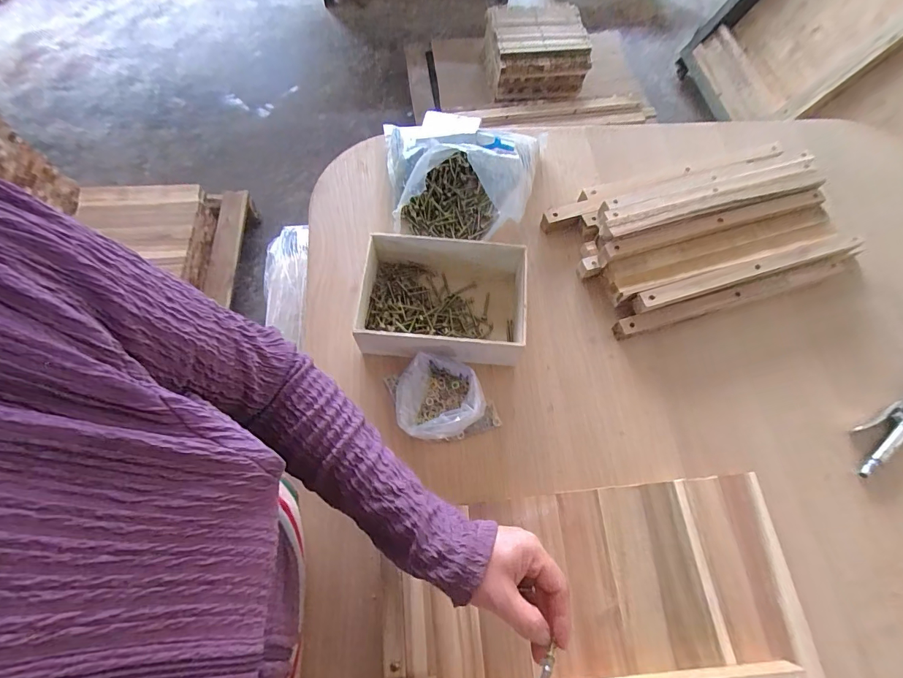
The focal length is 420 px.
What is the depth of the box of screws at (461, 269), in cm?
50.9
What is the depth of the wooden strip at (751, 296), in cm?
55.4
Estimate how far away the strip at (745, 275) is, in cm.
53.7
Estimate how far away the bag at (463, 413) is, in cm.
47.2
